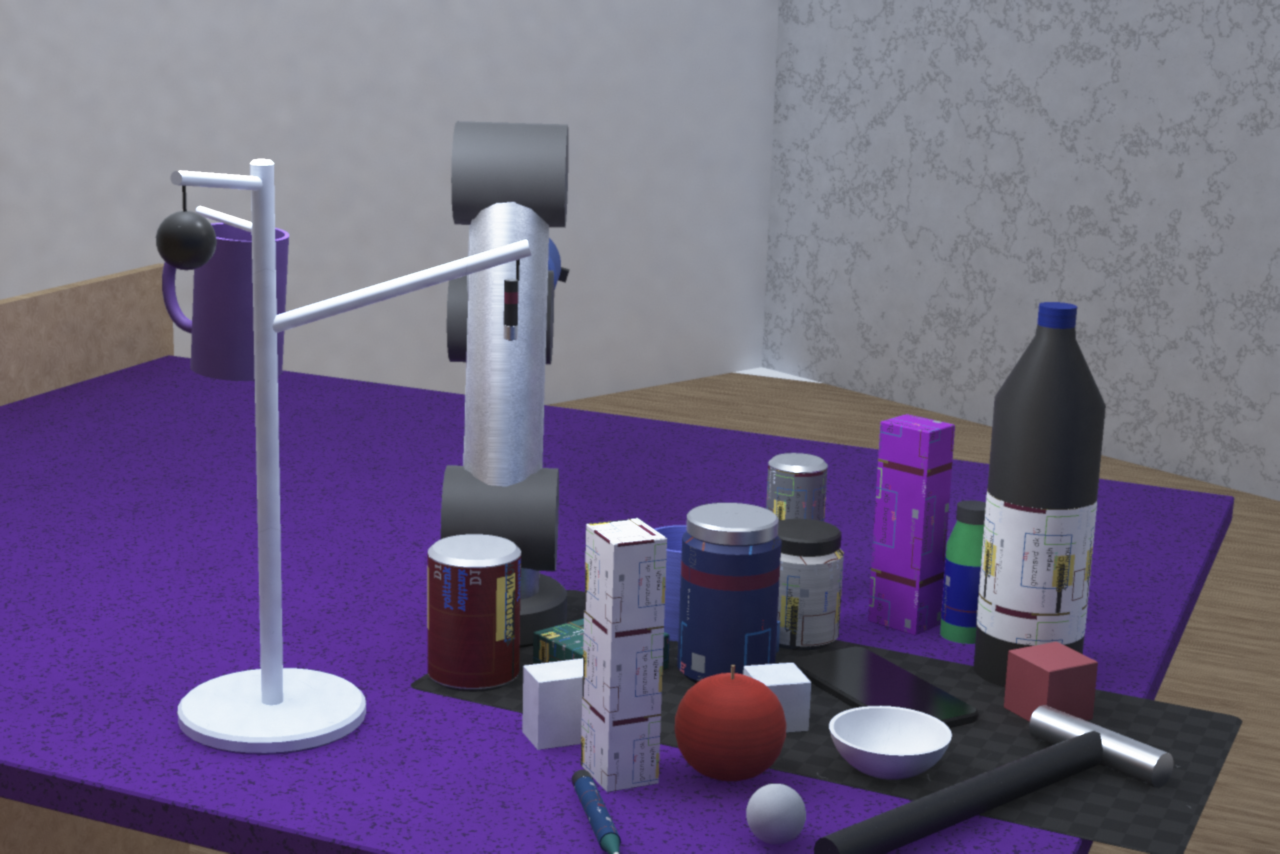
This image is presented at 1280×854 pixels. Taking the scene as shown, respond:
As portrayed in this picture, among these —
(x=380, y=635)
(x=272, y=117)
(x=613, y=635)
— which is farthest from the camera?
(x=272, y=117)

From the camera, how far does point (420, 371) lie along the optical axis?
216.24 inches

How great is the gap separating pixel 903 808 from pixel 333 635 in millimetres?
567

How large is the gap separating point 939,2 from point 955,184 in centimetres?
53.8

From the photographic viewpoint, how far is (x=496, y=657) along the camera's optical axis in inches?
59.56

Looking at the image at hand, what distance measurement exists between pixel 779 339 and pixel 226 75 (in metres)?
2.20

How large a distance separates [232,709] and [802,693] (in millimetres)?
430

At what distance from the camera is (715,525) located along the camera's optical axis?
4.955 feet

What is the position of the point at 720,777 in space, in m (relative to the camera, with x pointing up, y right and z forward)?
(-0.248, 0.057, 1.352)

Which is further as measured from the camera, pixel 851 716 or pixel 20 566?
pixel 20 566

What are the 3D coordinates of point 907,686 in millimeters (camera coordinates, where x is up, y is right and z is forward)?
(-208, 215, 1535)

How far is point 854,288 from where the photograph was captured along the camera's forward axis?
6.07m

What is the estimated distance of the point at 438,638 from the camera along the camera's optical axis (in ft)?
4.96

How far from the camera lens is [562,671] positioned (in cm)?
142.1

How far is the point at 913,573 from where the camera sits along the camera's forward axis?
1.66 meters

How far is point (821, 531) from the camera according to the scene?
1.63 m

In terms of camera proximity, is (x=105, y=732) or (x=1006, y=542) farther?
(x=1006, y=542)
